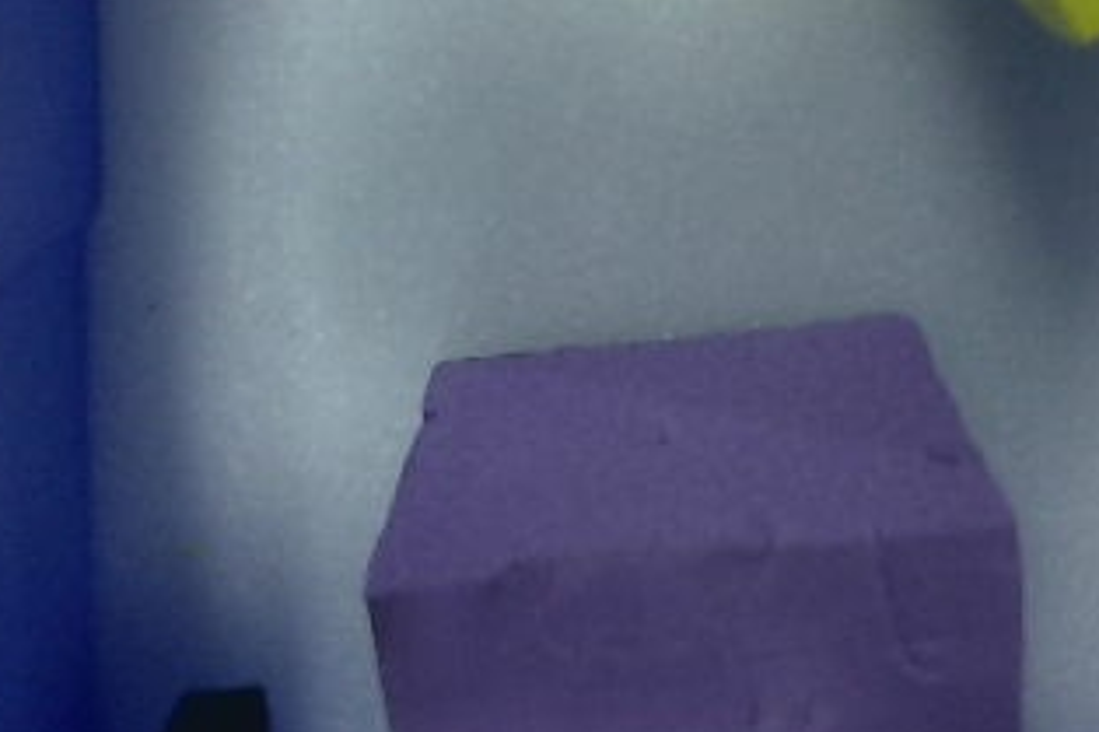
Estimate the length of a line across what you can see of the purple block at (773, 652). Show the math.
Actual size ≈ 5.9 cm
Endpoints: (378, 669), (1018, 643)
Size in pixels = √((1018 − 378)² + (669 − 643)²) = 641 px
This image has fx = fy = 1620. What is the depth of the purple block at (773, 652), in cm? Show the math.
Depth = focal length × actual size / size in pixels = 1620 × 5.9 / 641 = 14.9 cm
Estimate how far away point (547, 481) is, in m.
0.164
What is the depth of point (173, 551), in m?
0.205
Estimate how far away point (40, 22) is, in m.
0.178
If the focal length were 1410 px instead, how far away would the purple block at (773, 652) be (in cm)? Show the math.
Depth = focal length × actual size / size in pixels = 1410 × 5.9 / 641 = 13.0 cm
